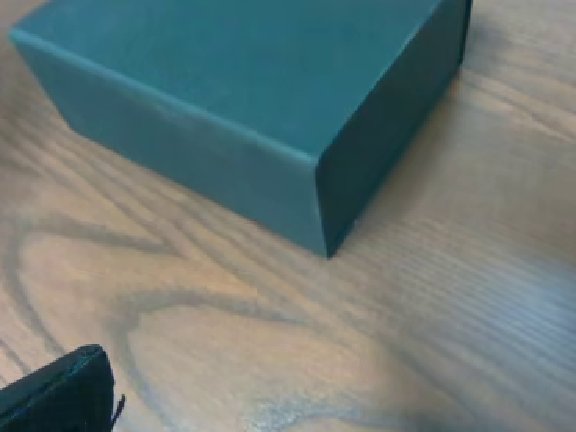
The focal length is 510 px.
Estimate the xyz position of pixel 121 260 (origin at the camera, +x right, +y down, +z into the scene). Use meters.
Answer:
(-0.090, 0.024, 0.294)

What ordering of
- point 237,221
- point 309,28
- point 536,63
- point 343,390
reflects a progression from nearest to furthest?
1. point 343,390
2. point 309,28
3. point 237,221
4. point 536,63

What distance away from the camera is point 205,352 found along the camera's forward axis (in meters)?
0.256

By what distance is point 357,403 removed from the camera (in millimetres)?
230

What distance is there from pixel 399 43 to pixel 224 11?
97 mm

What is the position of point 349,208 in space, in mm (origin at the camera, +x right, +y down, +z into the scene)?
(33, -4, 268)

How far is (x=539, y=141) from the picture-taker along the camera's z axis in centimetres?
29.6

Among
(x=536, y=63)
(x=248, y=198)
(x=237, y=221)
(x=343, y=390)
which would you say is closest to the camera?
(x=343, y=390)

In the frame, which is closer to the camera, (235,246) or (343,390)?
(343,390)

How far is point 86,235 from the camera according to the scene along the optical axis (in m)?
0.308

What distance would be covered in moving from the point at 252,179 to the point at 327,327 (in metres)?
0.082

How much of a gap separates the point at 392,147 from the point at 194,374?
157 mm

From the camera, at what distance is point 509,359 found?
0.228m

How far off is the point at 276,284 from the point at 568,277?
151 mm

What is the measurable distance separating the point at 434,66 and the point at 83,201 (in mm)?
226

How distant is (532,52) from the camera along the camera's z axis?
0.342 meters

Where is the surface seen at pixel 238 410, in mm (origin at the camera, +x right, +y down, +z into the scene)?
(-21, 88, 238)

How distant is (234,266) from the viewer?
0.921 feet

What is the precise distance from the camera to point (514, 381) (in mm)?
223

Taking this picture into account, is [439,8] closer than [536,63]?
Yes

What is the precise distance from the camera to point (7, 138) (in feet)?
1.193

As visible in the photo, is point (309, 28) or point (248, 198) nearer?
point (309, 28)

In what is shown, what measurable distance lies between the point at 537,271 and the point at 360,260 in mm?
92
